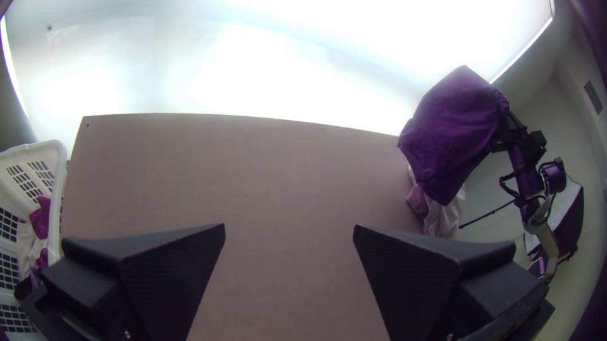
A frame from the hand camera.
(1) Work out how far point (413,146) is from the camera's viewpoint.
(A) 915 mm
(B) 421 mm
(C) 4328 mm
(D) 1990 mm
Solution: B
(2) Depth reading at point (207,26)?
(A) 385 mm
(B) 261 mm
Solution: A
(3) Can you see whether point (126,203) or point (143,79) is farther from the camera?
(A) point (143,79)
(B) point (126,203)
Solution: A
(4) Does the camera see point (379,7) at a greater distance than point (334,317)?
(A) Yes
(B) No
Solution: A
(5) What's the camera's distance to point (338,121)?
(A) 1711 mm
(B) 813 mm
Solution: B
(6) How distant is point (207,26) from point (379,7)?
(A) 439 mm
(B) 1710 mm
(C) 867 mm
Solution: A
